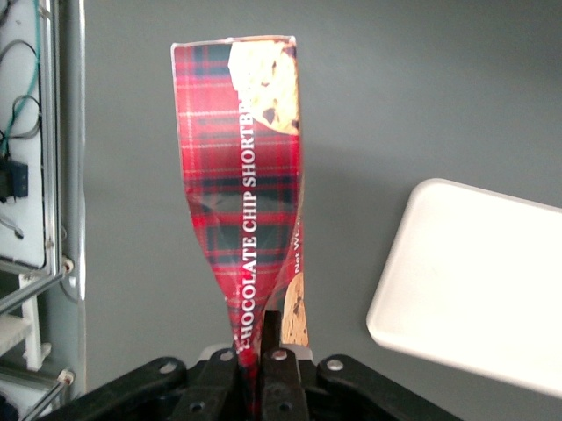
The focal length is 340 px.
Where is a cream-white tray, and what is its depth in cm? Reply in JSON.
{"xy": [474, 280], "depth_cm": 47.2}
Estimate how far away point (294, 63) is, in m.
0.105
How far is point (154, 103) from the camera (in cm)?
47.5
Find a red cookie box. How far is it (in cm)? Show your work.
Position in the image: (241, 175)
Edges: (232, 40), (256, 372)
Size in the image = sqrt((256 - 232)**2 + (372 - 40)**2) = 333 px
True size ~ 10.7 cm
Distance = focal length * true size / size in the image = 340 * 10.7 / 333 = 10.9 cm
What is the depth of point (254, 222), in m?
0.111
